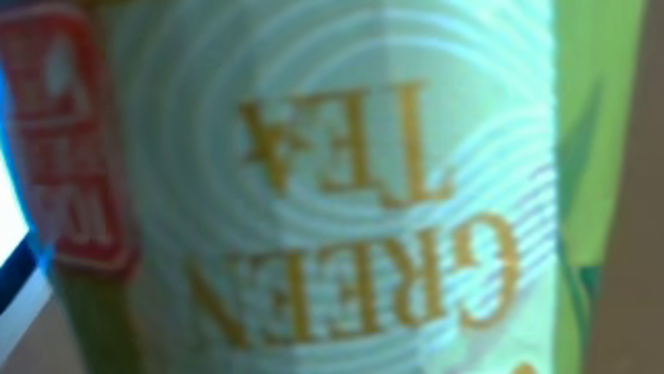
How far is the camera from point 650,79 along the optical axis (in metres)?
0.224

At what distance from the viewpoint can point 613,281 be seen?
0.294 metres

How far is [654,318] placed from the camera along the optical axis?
1.000ft

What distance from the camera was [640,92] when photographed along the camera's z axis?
22.8 centimetres

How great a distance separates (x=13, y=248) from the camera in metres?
0.152
